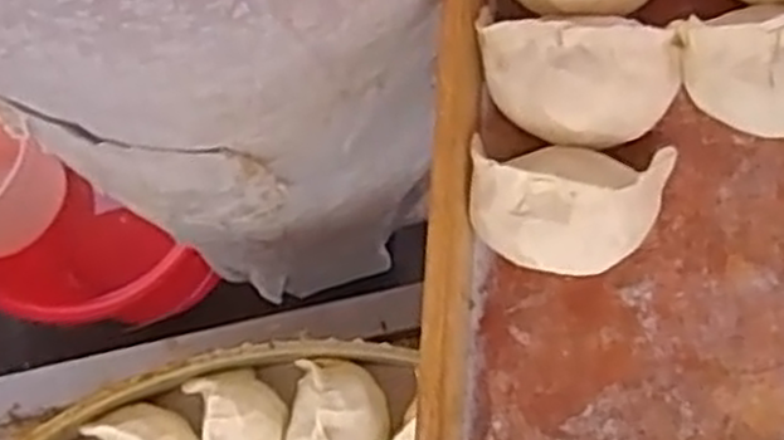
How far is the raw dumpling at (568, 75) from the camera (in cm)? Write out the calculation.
Edge pixels: (484, 80), (681, 80)
True size ≈ 8.8 cm
Apparent size = 681 - 484 = 197 px
Focal length ≈ 970 px
Distance from the camera = focal length · true size / apparent size = 970 · 8.8 / 197 = 43.3 cm
